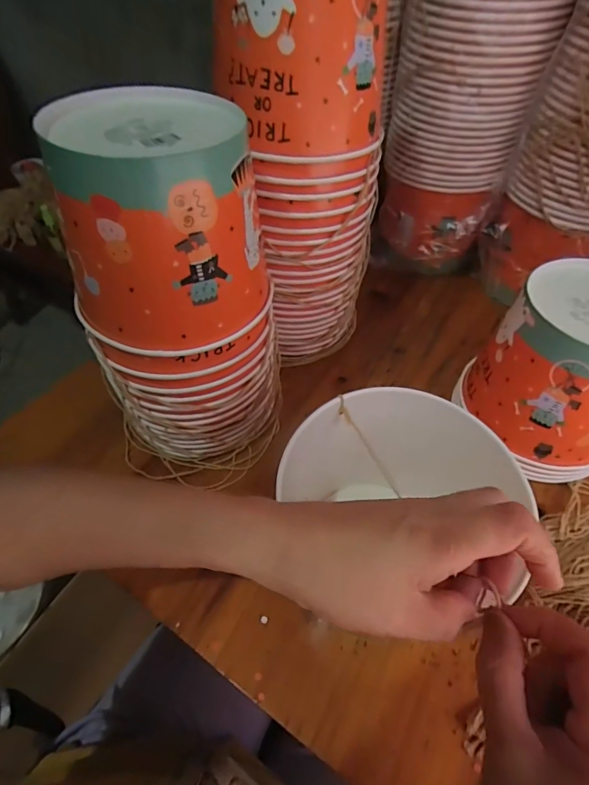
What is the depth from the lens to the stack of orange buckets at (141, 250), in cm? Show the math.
Opposite edges: (132, 86), (215, 456)
True size parallel to the image plane ≈ 32.9 cm
Apparent size = sqrt((215 - 132)^2 + (456 - 86)^2) = 379 px
Focal length ≈ 420 px
Depth = focal length * true size / apparent size = 420 * 32.9 / 379 = 36.5 cm
